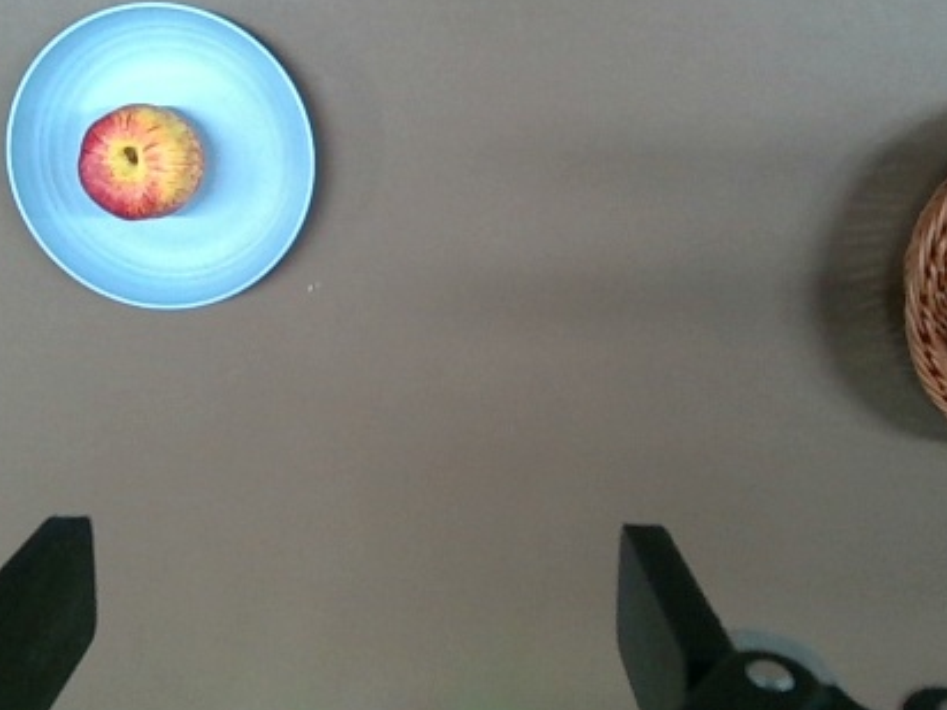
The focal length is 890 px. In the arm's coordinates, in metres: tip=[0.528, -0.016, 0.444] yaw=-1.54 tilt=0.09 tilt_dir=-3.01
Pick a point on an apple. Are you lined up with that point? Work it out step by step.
Apple: at (139, 150)
Going straight down, the gripper lands at: (392, 215)
Error right in the picture ≈ -0.150 m
Error up in the picture ≈ 0.053 m
Picture right, in the arm's axes = (cos(yaw), sin(yaw)) = (cos(-1.54), sin(-1.54)) = (0.031, -1.000)
Picture up, in the arm's axes = (-sin(yaw), cos(yaw)) = (1.000, 0.031)
Move = error right × picture right + error up × picture up = -0.150 × (0.031, -1.000) + 0.053 × (1.000, 0.031) = (0.048, 0.152) m
Goal = tip + move = (0.528, -0.016) + (0.048, 0.152) = (0.576, 0.136) m
Distance to move = √(0.048² + 0.152²) = 0.159 m
Lined up (within 0.02 m)? 0.159 ≥ 0.02, so no
